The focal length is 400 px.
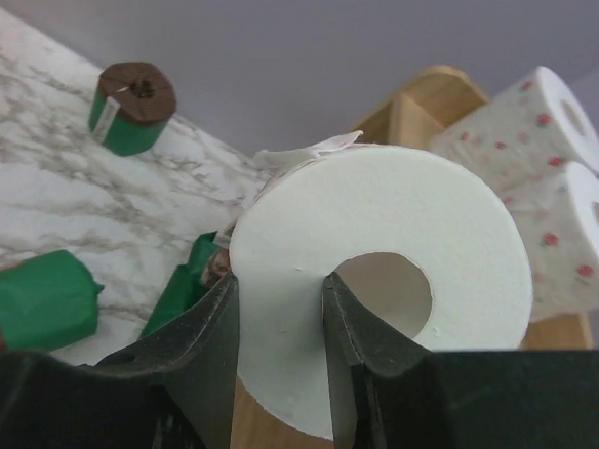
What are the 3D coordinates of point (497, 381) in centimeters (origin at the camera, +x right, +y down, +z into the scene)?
(1.6, 1.3, 3.2)

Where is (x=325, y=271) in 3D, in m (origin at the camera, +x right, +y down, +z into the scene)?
(0.009, 0.015, 0.134)

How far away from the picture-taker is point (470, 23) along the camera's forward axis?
564 millimetres

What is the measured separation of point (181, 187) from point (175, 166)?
4.1cm

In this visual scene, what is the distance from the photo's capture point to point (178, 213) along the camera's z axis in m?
0.70

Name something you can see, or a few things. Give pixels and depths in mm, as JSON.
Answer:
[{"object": "green packet", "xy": [189, 284], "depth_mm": 606}, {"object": "white paper towel roll", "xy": [378, 212], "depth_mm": 129}, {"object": "wooden shelf", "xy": [418, 99], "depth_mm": 433}]

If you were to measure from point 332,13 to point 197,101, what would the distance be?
305 millimetres

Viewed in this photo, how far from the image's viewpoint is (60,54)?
67.9cm

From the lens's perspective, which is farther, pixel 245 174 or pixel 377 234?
pixel 245 174

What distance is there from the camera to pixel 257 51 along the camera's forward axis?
65.1 centimetres

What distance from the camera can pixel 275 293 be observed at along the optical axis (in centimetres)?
13.5

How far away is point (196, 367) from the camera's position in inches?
2.88

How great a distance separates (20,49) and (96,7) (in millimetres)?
144

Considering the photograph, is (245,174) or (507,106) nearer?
(507,106)

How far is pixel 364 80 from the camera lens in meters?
0.67

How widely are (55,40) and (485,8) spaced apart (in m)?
0.69

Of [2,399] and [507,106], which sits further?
[507,106]

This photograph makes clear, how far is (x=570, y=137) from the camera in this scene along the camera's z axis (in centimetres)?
31.8
